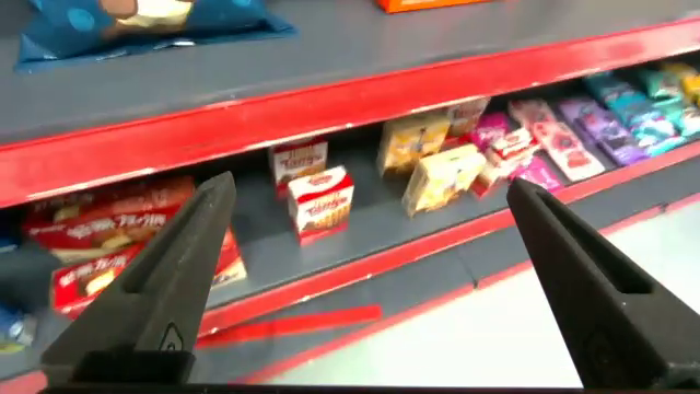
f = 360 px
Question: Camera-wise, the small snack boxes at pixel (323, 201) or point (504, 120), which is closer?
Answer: the small snack boxes at pixel (323, 201)

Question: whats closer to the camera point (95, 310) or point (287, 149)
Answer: point (95, 310)

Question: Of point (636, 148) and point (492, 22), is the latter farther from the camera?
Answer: nope

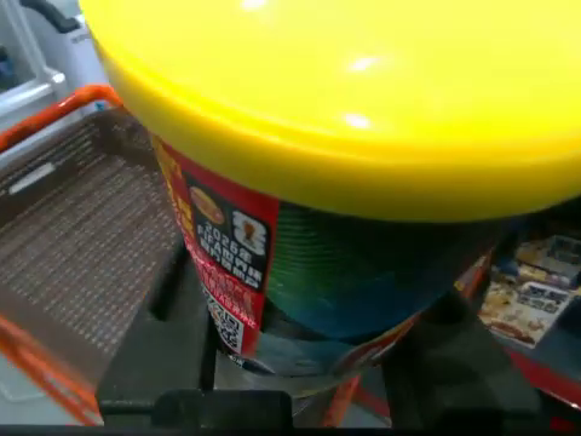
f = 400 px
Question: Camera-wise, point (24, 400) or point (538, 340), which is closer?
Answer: point (538, 340)

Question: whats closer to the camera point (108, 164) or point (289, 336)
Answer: point (289, 336)

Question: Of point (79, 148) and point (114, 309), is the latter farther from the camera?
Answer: nope

